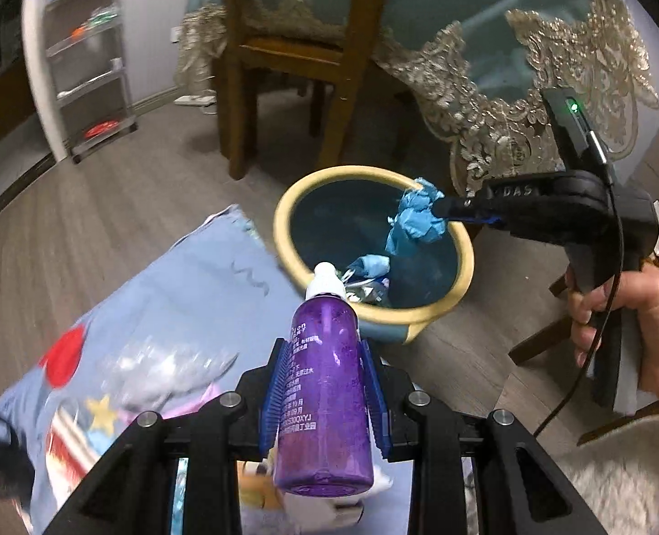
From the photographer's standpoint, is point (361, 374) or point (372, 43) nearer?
point (361, 374)

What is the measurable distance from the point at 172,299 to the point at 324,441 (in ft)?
0.85

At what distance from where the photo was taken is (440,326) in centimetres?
57.1

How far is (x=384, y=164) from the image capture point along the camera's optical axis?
91.6cm

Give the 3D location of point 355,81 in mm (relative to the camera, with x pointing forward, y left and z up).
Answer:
(391, -44, 311)

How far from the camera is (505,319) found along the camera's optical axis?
0.61 metres

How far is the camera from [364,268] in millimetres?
503

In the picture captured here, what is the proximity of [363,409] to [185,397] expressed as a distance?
0.649 feet

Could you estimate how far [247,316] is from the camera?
0.900 feet

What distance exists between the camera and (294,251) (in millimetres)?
301

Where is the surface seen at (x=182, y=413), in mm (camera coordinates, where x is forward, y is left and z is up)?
(190, 125, -123)

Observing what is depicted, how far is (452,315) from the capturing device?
0.59 meters

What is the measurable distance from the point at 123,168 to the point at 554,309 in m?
1.52

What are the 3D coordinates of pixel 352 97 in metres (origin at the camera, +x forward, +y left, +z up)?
(0.416, -0.040, 0.291)

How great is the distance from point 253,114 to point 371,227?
523 millimetres

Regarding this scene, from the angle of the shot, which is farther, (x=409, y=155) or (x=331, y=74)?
(x=409, y=155)

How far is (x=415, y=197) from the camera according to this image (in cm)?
23.2

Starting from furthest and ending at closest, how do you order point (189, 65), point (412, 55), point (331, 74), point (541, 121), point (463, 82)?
point (189, 65) > point (331, 74) > point (412, 55) > point (463, 82) > point (541, 121)

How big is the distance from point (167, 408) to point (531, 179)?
0.32m

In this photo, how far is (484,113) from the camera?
0.969 feet

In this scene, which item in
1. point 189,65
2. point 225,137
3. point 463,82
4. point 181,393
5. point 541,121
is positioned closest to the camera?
point 181,393

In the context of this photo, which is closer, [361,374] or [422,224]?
[361,374]

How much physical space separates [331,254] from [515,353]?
49.3 cm
